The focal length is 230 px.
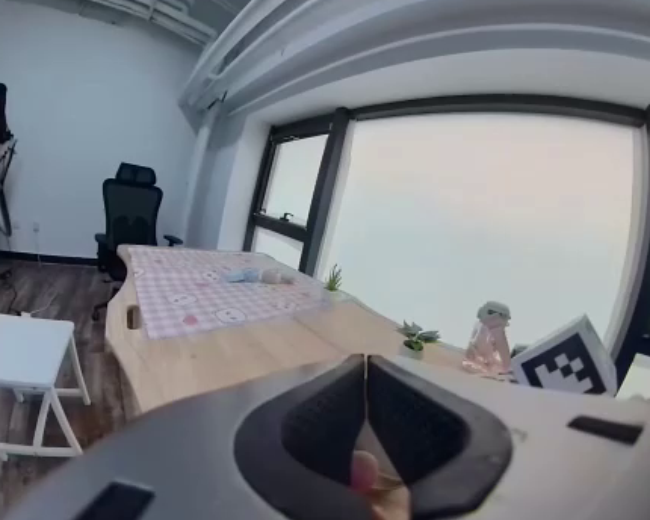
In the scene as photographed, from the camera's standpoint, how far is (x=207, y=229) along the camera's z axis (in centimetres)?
226.7

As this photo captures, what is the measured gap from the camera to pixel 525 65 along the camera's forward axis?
18.58 inches

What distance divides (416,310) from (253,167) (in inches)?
73.60

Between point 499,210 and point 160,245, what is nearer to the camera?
point 499,210

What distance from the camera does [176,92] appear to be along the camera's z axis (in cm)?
209.7

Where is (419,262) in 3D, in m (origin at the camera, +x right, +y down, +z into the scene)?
(0.476, 0.016, 1.090)

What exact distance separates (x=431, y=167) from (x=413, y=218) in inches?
11.40

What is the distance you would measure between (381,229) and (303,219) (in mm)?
698

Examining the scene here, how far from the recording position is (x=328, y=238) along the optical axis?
1534 millimetres

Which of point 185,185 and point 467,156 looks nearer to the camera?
point 467,156

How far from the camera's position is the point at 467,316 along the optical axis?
2.987 feet

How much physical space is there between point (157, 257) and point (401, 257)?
113.3cm

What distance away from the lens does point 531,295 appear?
2.335 ft

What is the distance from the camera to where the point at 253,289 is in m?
0.811

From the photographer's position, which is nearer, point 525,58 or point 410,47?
point 525,58

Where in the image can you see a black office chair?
(126, 212)

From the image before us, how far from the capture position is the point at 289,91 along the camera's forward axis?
4.573 feet

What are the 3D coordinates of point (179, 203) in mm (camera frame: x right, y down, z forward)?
(-1774, -649, 2545)
